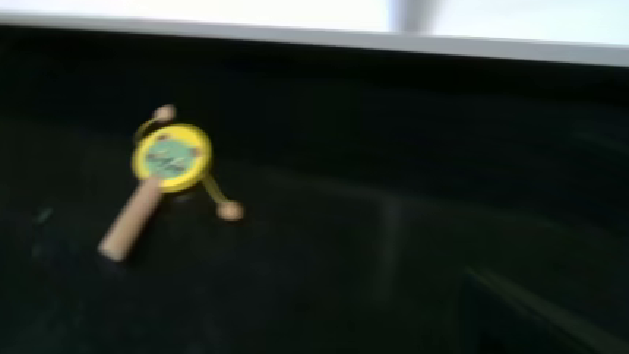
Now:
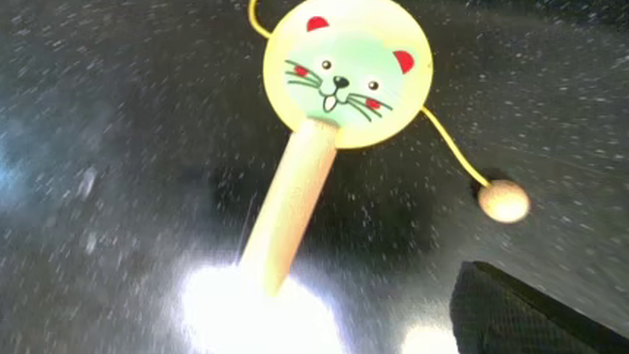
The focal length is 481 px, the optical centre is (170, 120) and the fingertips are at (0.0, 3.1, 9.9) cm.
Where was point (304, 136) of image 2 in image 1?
[146, 183]
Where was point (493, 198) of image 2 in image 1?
[226, 208]
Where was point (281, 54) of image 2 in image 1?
[144, 150]
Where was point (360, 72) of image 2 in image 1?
[176, 156]
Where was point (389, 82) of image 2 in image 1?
[187, 160]
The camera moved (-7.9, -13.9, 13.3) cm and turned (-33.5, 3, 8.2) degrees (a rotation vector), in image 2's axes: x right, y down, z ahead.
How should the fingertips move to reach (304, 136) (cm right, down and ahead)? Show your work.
In image 1: (146, 183)
Lens distortion: small
Corrected for the turn = (146, 183) rotated by (33.5, -3, -8.2) degrees = (104, -109)
Disparity in y = -109 - 136 = -245 px
Pixels from centre = -109 - 120 = -229 px
Depth = (focal length * move down - pixels from centre * move ahead) / disparity = (481 * (-13.9) - (-229) * 13.3) / (-245) = (-6685.9 - (-3045.7)) / (-245) = -3640.2 / (-245) = 14.9 cm
Right of the camera = (x - centre x) * depth / focal length = (304 - 170) * 14.9 / 481 = 4.2 cm
Down from the camera = (y - centre y) * depth / focal length = (136 - 120) * 14.9 / 481 = 0.5 cm
Offset = (right, down, depth) - fingertips = (4.2, 0.5, 14.9) - (0.0, 3.1, 9.9) = (4.2, -2.6, 5.0) cm
Would closing now pinch that exact spot? no
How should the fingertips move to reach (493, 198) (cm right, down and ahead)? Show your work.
In image 1: (226, 208)
Lens distortion: small
Corrected for the turn = (226, 208) rotated by (33.5, -3, -8.2) degrees = (194, -92)
Disparity in x = 194 - 493 = -299 px
Pixels from centre = 194 - 170 = 24 px
Depth = (focal length * move right - pixels from centre * move ahead) / disparity = (481 * (-7.9) - 24 * 13.3) / (-299) = (-3799.9 - 319.2) / (-299) = -4119.1 / (-299) = 13.8 cm
Right of the camera = (x - centre x) * depth / focal length = (493 - 170) * 13.8 / 481 = 9.3 cm
Down from the camera = (y - centre y) * depth / focal length = (198 - 120) * 13.8 / 481 = 2.2 cm
Offset = (right, down, depth) - fingertips = (9.3, 2.2, 13.8) - (0.0, 3.1, 9.9) = (9.3, -0.9, 3.9) cm
Would closing now pinch that exact spot? no
